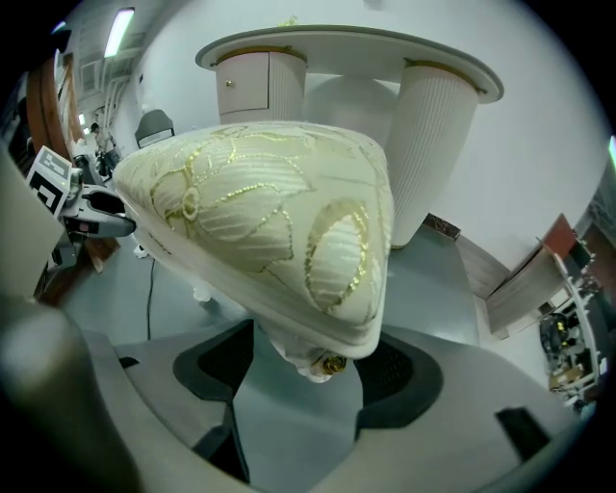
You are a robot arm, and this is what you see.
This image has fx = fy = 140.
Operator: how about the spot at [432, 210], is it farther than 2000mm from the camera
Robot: No.
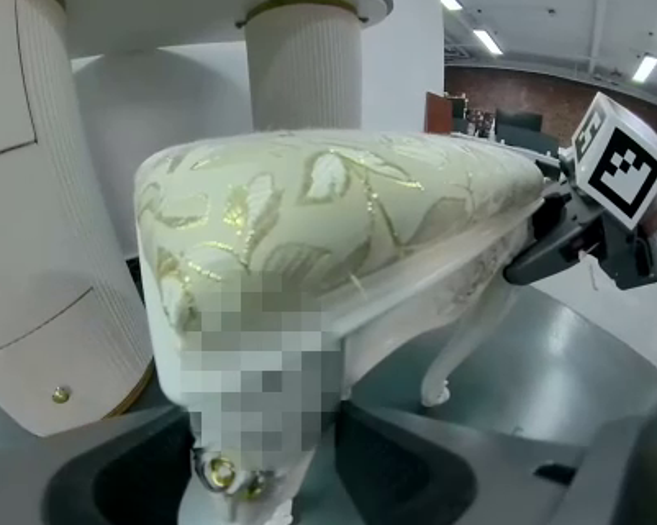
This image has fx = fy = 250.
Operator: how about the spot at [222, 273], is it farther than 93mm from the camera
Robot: No.
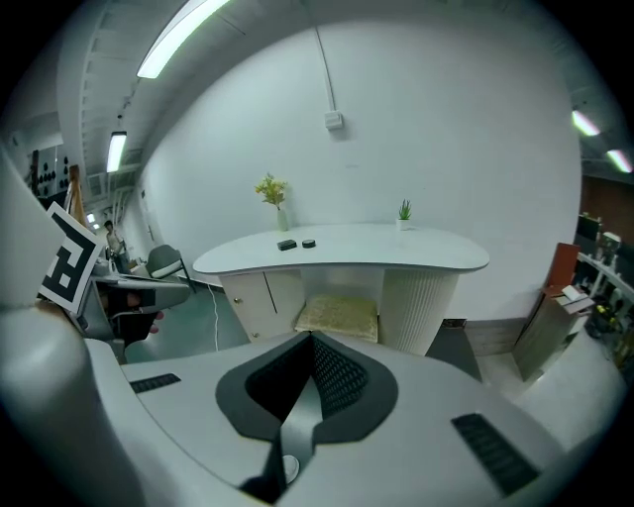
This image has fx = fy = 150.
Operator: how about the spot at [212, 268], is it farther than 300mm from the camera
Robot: Yes.
